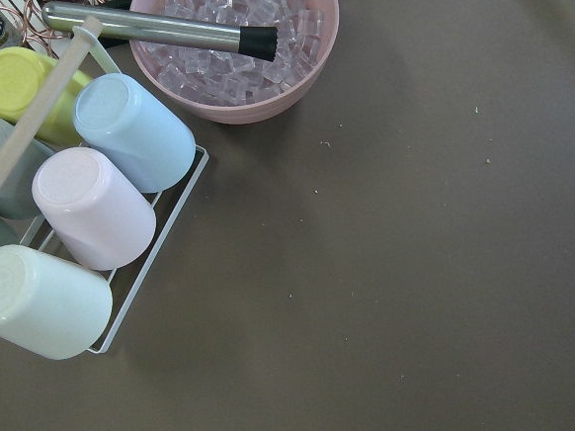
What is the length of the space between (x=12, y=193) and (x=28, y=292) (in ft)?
0.327

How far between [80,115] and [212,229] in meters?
0.180

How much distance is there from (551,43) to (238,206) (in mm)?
393

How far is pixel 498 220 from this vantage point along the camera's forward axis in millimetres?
463

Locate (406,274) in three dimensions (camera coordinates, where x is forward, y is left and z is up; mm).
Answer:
(452, -116, -57)

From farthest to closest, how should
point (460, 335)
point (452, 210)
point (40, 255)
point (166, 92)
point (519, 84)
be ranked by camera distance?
point (519, 84), point (452, 210), point (460, 335), point (166, 92), point (40, 255)

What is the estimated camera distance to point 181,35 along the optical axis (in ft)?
1.349

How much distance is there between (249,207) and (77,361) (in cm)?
22.4

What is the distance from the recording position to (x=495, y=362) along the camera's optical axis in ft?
1.401

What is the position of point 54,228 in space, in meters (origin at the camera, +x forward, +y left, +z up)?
(0.330, 0.169, -0.010)

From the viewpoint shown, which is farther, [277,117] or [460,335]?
[277,117]

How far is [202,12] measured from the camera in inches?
18.10

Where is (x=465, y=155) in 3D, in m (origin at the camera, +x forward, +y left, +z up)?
(0.483, -0.186, 0.062)

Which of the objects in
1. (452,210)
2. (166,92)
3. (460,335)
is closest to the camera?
(166,92)

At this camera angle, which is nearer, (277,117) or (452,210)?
(452,210)

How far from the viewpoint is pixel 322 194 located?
18.77 inches

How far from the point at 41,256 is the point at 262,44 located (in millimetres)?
263

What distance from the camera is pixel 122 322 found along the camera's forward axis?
448 millimetres

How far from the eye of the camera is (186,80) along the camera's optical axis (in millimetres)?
453

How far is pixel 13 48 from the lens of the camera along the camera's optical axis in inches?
13.27

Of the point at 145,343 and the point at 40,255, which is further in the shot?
the point at 145,343

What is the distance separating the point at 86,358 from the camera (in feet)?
1.443

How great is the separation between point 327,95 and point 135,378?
351 millimetres
